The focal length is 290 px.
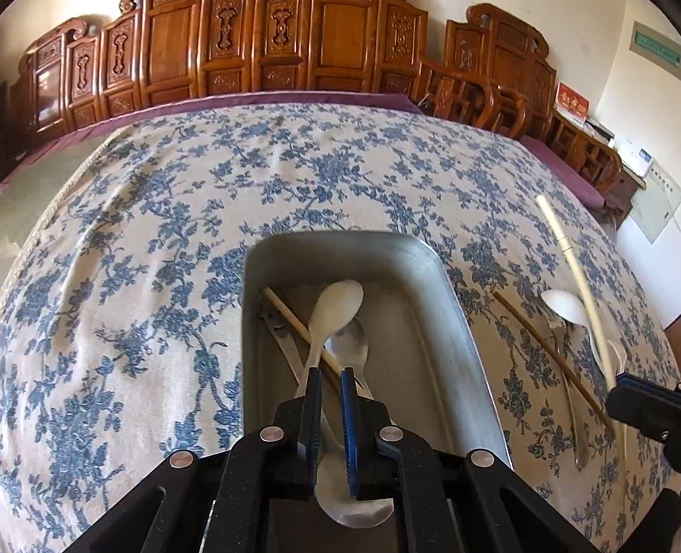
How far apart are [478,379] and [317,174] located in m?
0.28

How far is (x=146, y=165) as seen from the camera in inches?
12.92

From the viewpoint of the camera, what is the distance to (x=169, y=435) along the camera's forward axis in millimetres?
137

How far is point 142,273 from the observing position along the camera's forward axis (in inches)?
8.38

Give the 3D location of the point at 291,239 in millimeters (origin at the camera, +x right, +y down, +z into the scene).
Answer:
(-31, -24, 185)

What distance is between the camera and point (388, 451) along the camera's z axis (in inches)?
2.78

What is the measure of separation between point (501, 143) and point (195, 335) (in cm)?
72.7

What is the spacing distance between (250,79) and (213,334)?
45.79 inches

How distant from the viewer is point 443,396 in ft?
0.57

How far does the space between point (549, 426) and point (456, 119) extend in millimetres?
930

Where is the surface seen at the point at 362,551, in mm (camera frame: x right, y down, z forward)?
(14, 151, 109)

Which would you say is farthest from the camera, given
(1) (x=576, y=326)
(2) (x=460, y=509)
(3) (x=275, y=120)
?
(3) (x=275, y=120)

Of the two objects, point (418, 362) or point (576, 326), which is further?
point (576, 326)

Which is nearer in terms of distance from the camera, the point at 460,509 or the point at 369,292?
the point at 460,509

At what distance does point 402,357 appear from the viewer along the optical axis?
194 mm

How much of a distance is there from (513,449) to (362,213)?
0.25 m

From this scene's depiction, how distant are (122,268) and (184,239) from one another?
0.07 m

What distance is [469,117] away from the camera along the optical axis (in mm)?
757

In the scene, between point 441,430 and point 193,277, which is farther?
point 193,277

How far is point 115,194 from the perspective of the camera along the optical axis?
0.918 feet

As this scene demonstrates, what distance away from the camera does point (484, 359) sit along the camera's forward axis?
0.20 metres

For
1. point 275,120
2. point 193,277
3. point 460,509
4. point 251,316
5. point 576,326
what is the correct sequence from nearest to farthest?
point 460,509 → point 251,316 → point 193,277 → point 576,326 → point 275,120

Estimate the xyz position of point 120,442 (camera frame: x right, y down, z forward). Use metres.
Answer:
(-0.140, 0.102, 0.125)
